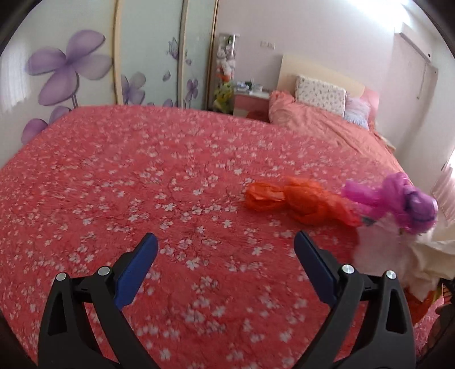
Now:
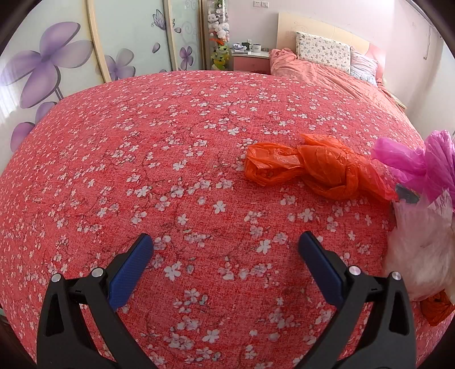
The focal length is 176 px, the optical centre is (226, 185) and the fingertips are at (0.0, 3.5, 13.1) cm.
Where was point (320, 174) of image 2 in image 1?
[298, 206]
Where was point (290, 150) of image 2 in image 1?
[278, 188]
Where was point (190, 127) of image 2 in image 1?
[205, 163]
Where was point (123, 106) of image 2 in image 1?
[145, 133]
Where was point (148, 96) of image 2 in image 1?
[166, 129]
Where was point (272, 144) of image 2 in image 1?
[265, 184]
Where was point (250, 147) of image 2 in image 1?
[250, 184]
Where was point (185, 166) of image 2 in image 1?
[202, 193]
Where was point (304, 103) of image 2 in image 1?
[294, 151]
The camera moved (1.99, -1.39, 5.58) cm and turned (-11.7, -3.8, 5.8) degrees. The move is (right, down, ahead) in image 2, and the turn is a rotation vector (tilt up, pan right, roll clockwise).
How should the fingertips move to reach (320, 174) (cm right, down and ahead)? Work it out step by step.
In image 1: (298, 206)
Lens distortion: too large to triangulate
Estimated depth ≈ 12.5 cm
Right of the camera ≈ 7.4 cm
Down from the camera ≈ -0.9 cm
From the fingertips = (right, down, depth) − fingertips = (7.4, -0.9, 12.5) − (0.0, 3.5, 13.1) = (7.4, -4.4, -0.6) cm
Between the fingers? no
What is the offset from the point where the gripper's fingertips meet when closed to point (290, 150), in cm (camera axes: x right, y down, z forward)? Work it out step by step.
In image 1: (278, 188)
Lens distortion: small
Corrected for the turn = (278, 188) rotated by (11.7, 3.8, -5.8) degrees = (290, 145)
Parallax in y = 145 − 150 = -5 px, too small to triangulate
Estimated depth ≈ 14.2 cm
Right of the camera ≈ 5.4 cm
Down from the camera ≈ -3.0 cm
From the fingertips = (right, down, depth) − fingertips = (5.4, -3.0, 14.2) − (0.0, 3.5, 13.1) = (5.4, -6.5, 1.1) cm
Between the fingers? no
